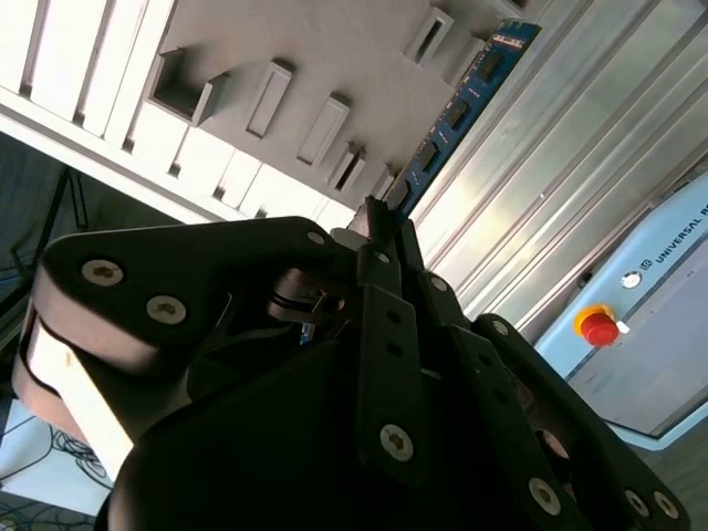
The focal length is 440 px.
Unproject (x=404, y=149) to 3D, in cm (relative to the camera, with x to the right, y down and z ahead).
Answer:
(4.1, -8.8, 34.4)

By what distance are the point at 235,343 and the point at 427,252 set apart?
31.6 cm

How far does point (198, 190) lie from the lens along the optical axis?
0.370 metres

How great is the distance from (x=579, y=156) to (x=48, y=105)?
16.54 inches

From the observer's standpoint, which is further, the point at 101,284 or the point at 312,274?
the point at 312,274

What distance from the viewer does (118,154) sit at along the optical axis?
0.353 m

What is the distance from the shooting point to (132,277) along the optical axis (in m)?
0.077

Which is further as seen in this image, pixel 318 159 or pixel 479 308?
pixel 479 308

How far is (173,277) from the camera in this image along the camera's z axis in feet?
0.268

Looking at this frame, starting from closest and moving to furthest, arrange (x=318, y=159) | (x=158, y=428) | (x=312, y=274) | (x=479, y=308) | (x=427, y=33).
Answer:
(x=158, y=428), (x=312, y=274), (x=427, y=33), (x=318, y=159), (x=479, y=308)

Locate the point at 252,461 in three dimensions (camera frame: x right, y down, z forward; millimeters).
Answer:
(-14, 28, 61)

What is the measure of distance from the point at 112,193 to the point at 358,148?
43.58 inches

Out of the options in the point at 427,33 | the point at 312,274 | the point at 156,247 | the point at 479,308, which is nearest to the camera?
the point at 156,247

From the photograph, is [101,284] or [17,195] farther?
[17,195]

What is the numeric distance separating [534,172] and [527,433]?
32.0 cm

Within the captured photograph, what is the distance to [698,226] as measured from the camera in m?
0.345

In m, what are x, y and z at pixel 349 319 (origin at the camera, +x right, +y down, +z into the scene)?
(-0.001, 0.013, 0.101)

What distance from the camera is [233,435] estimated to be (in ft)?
0.208

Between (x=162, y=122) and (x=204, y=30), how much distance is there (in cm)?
8.0

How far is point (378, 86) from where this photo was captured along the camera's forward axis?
0.320 metres

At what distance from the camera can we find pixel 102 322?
0.223ft

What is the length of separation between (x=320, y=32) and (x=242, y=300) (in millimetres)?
257

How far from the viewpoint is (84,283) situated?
0.233ft
